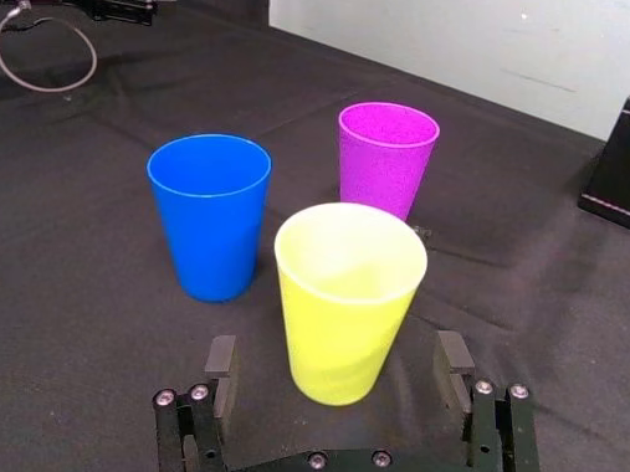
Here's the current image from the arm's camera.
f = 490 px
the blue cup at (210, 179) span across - 0.055 m
